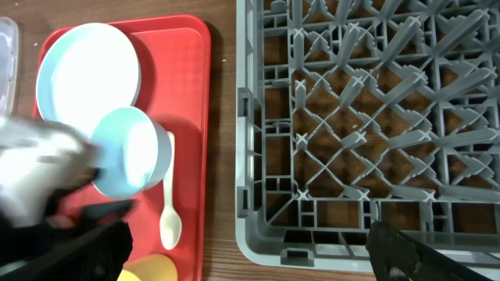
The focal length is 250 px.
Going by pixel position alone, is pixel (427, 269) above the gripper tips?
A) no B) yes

A

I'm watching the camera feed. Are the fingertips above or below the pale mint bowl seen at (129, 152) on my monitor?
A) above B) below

B

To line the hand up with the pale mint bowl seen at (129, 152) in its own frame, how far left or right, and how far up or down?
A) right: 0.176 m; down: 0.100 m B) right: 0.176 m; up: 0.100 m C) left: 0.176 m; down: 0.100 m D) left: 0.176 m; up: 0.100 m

C

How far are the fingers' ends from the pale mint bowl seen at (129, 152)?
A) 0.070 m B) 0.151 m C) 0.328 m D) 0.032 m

C

